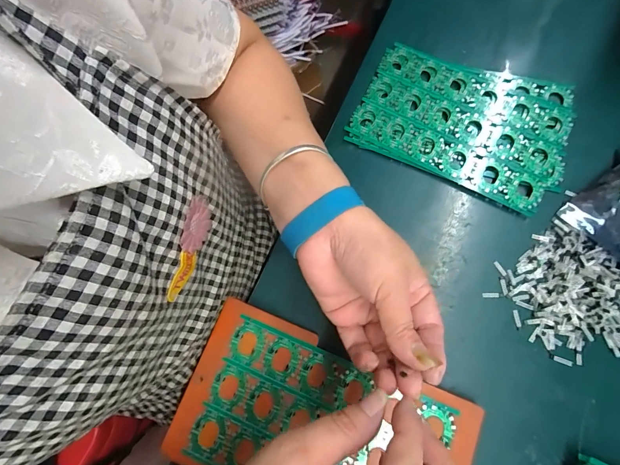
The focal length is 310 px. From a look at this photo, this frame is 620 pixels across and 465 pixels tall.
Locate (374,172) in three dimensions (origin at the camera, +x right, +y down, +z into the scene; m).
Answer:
(0.069, -0.065, 0.332)

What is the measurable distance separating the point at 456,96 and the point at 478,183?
3.88 inches

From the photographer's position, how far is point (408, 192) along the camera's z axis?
324 millimetres

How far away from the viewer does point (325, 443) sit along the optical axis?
16.3 cm

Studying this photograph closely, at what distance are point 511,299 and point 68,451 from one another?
727 mm

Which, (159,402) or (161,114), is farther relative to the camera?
(159,402)

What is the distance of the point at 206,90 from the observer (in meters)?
0.254

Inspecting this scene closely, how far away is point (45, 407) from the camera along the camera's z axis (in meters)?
0.172

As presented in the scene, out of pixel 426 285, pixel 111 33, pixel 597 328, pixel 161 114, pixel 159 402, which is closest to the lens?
pixel 111 33

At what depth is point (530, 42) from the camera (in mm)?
412

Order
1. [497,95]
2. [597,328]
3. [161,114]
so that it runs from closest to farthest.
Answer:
1. [161,114]
2. [597,328]
3. [497,95]

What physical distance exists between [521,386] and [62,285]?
1.117 ft

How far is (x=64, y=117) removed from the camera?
0.432 ft

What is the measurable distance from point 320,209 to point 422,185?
0.512 ft

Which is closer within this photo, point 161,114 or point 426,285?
point 161,114

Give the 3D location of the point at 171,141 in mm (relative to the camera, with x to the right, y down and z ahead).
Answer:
(-84, -56, 190)

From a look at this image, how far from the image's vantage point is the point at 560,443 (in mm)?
265

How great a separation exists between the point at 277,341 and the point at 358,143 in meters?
0.213

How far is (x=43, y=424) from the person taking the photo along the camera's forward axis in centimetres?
17.3

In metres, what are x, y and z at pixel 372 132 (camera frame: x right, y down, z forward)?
(0.067, -0.107, 0.327)

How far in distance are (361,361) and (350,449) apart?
0.050 m

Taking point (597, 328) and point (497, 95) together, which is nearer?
point (597, 328)

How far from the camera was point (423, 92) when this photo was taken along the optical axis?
32.9cm
